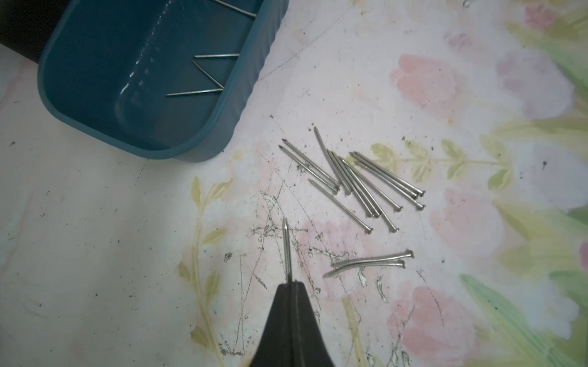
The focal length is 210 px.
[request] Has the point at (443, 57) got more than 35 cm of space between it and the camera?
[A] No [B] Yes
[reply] A
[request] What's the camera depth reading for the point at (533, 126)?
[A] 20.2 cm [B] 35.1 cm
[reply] A
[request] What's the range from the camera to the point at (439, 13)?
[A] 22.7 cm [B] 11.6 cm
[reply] A
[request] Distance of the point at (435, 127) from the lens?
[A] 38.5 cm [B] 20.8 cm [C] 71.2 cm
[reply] B
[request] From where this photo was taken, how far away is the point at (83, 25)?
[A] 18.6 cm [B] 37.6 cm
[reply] A
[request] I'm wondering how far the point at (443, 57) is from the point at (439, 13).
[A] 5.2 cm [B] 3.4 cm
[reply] A
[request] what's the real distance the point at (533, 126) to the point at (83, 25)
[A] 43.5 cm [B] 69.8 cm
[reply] A
